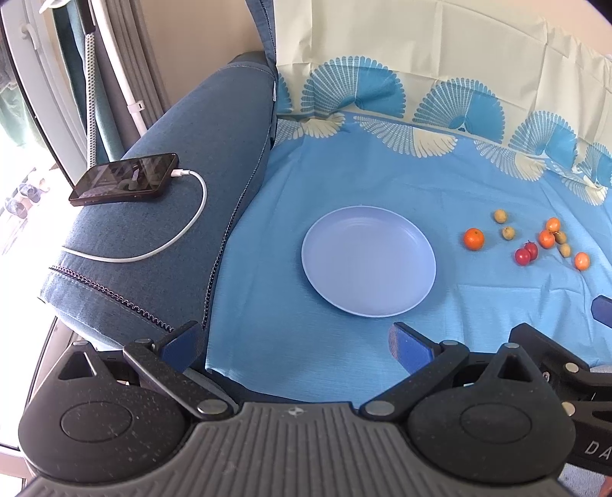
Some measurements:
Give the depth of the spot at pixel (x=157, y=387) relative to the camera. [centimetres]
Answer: 6.7
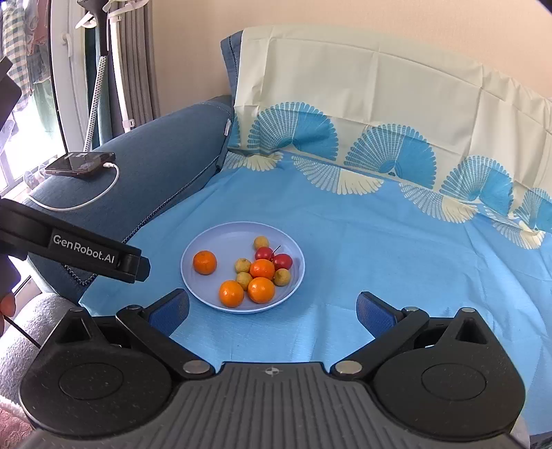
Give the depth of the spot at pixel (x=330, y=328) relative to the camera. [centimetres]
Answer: 33.4
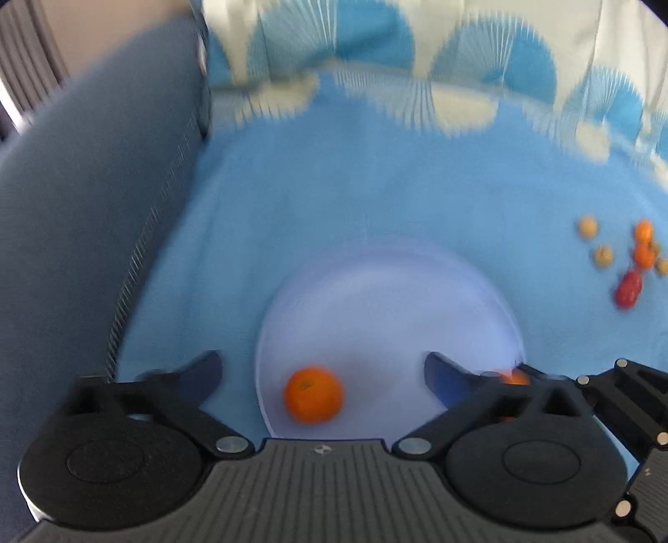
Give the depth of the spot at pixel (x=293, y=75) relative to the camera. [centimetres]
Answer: 39.0
